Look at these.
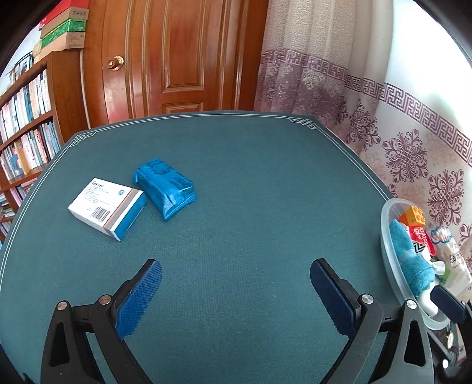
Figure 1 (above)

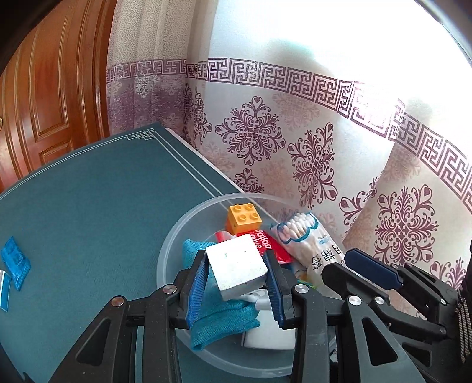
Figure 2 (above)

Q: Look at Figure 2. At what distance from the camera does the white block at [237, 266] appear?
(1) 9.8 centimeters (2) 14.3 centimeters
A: 1
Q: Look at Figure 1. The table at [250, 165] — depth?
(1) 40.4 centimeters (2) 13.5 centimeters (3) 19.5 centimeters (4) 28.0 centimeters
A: 4
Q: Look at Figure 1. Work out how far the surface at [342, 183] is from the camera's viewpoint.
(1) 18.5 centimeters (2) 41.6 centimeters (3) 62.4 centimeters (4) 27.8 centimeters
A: 4
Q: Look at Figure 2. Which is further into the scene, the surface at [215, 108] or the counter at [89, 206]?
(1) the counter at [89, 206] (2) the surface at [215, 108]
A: 2
